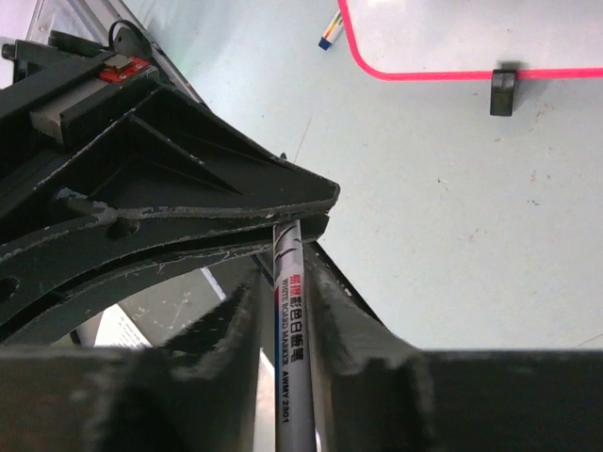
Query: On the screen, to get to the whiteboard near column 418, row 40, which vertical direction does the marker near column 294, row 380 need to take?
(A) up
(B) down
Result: A
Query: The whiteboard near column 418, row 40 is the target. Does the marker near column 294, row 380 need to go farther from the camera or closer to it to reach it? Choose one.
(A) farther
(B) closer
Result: A
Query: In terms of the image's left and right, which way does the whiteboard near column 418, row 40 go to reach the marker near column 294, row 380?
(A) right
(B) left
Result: B
